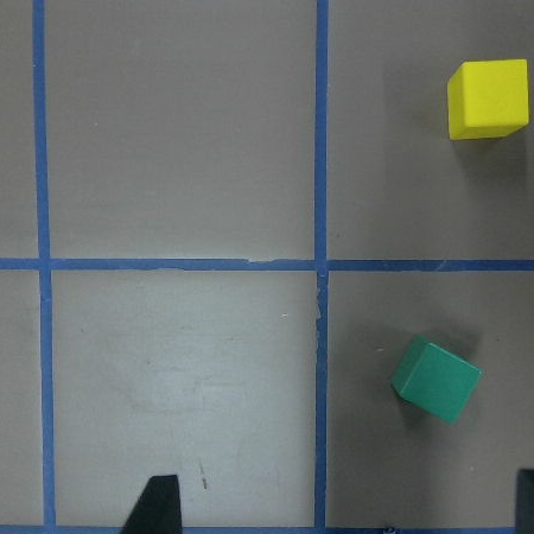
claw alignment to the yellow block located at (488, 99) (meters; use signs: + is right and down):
[0.13, -0.17]
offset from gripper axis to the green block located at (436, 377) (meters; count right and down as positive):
[0.09, 0.04]
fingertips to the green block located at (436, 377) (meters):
0.28
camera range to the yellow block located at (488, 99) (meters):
0.42
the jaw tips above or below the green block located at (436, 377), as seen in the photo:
below
